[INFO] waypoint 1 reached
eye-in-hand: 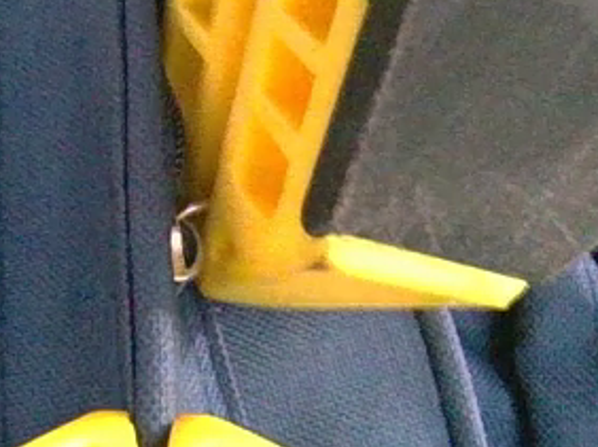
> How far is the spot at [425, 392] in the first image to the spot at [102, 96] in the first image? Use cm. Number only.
6.8
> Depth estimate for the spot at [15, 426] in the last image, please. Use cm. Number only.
10.7
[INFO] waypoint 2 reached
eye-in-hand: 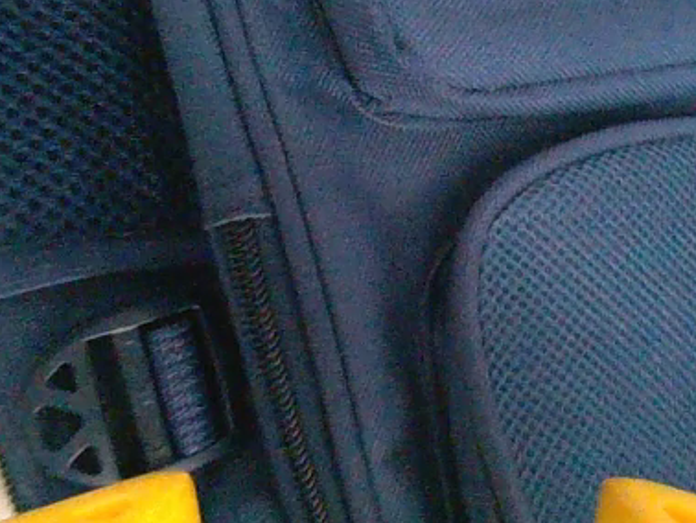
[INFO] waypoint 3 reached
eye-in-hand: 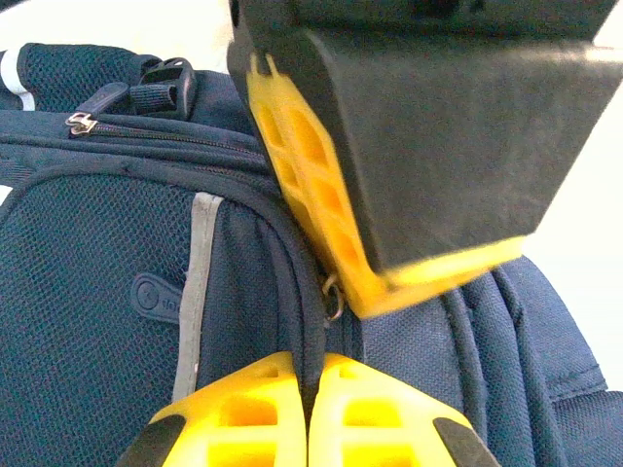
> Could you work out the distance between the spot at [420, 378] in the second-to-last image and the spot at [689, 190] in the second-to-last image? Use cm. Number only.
7.2
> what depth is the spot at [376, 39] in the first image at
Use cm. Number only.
7.7
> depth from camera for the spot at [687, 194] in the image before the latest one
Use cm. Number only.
14.8
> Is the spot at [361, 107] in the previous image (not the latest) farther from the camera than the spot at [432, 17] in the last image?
yes
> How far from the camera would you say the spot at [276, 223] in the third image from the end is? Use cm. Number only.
9.6
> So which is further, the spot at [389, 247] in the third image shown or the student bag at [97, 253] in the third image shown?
student bag at [97, 253] in the third image shown
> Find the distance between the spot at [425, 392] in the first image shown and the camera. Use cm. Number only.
13.6
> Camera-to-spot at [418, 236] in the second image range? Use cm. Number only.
13.2
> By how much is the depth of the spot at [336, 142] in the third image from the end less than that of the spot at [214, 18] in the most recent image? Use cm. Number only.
17.1
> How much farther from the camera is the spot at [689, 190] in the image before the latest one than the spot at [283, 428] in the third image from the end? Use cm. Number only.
2.9
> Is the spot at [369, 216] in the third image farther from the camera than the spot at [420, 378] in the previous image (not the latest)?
no
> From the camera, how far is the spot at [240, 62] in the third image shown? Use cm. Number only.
7.7
